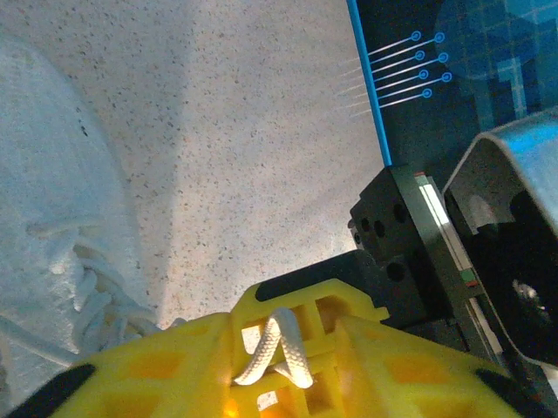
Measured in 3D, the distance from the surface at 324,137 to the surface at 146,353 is seventeen inches.
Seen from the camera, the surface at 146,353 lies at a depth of three inches.
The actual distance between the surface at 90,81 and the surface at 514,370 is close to ten inches.
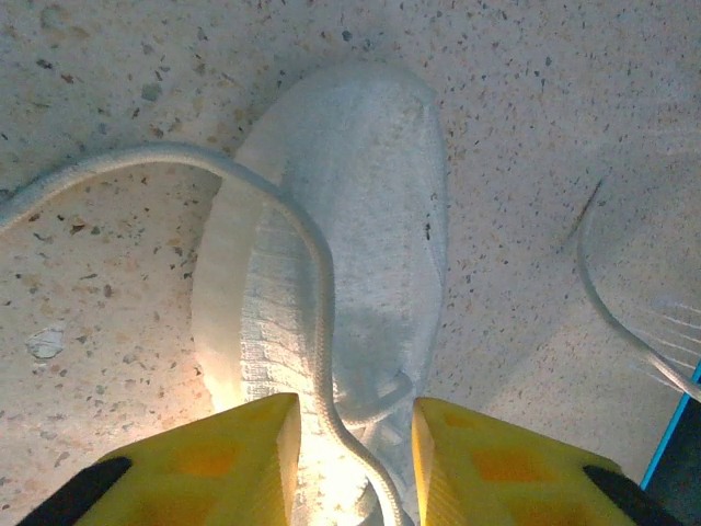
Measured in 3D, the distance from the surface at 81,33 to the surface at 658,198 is fourteen inches.
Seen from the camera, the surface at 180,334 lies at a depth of five inches.
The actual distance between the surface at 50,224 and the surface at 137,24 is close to two inches.
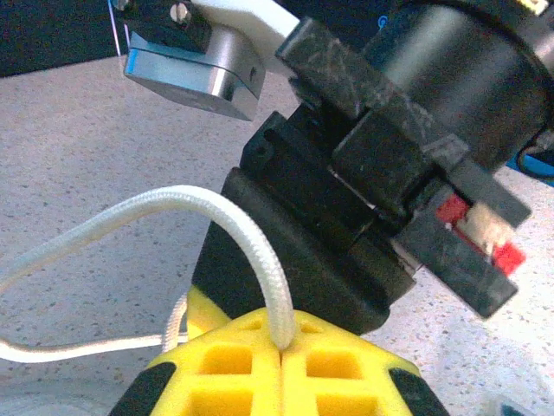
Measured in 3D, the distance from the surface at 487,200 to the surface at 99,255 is ten inches.
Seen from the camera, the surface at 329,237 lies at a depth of four inches.
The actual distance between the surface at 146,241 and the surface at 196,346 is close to eight inches.
